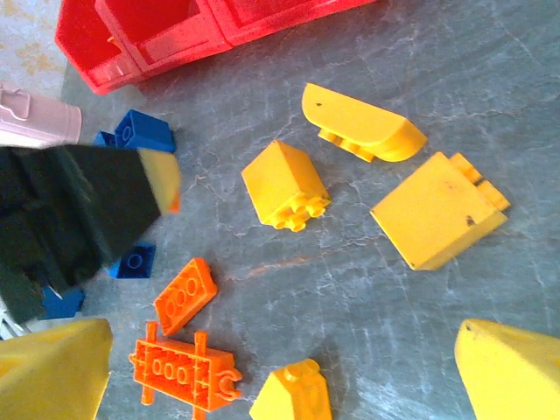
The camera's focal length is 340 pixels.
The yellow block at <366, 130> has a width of 24 millimetres.
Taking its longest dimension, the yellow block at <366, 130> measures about 64 millimetres.
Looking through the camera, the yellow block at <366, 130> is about 159 millimetres away.
